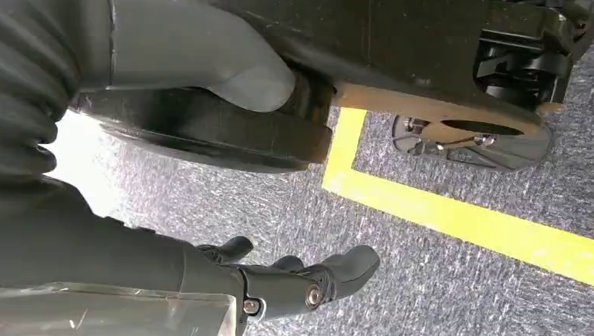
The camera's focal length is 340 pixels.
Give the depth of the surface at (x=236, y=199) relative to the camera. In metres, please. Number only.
0.999
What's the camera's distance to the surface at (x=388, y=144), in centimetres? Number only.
73.3
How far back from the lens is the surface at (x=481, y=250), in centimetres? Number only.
60.9
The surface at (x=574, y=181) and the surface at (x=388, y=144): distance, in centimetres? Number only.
31.9
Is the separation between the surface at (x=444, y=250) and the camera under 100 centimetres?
yes
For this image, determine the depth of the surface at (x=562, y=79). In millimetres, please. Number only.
213
